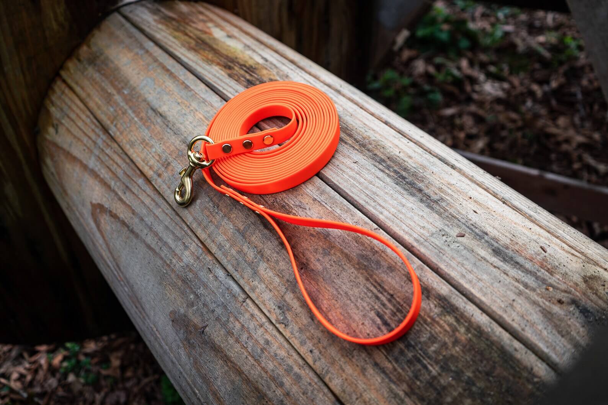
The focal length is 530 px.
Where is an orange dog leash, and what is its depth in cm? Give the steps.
Position in the image: (280, 167)
Edge pixels: (231, 100), (402, 334)
Apparent span = √((402 - 231)² + (334 - 100)²) = 290 px
Real span ≈ 27.9 cm
Depth = focal length · real span / apparent span = 530 · 27.9 / 290 = 51.0 cm
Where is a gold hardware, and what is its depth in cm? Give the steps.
Position in the image: (190, 171)
Edge pixels: (178, 205), (203, 135)
Apparent span = √((203 - 178)² + (205 - 135)²) = 74 px
Real span ≈ 7.0 cm
Depth = focal length · real span / apparent span = 530 · 7.0 / 74 = 50.1 cm
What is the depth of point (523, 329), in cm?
41.0
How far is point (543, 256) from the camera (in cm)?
43.7
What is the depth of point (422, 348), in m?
0.413
